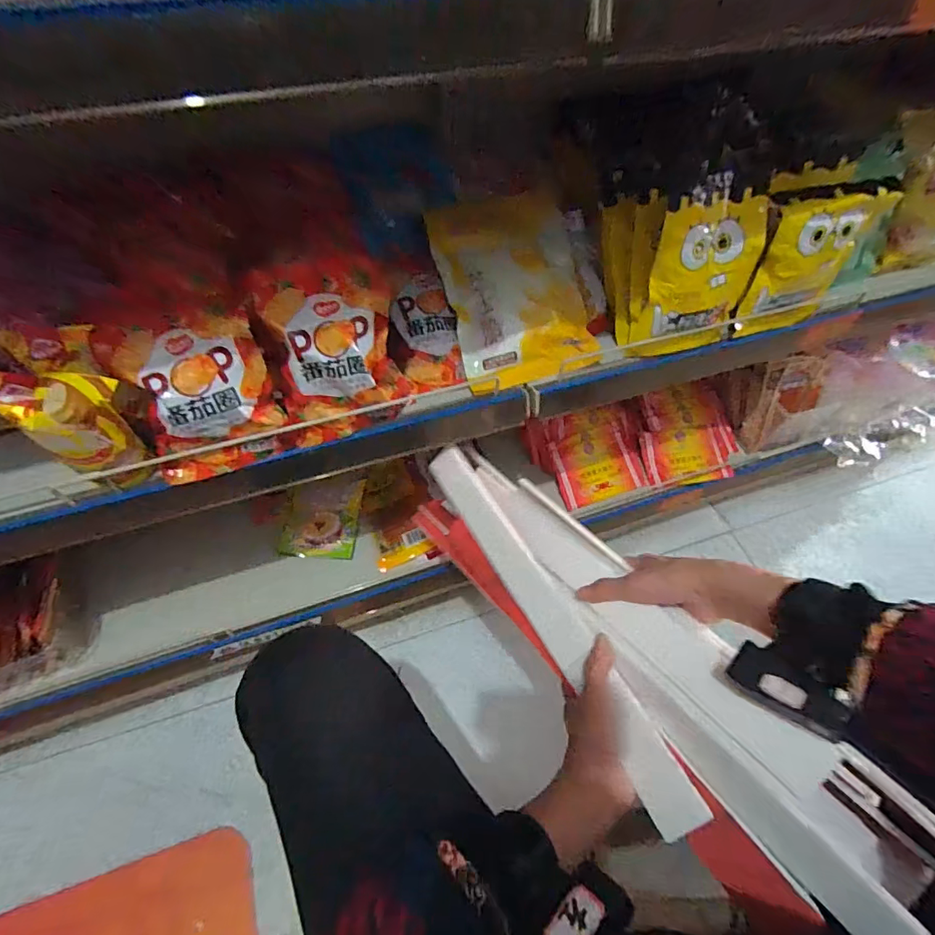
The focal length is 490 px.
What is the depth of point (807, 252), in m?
0.562
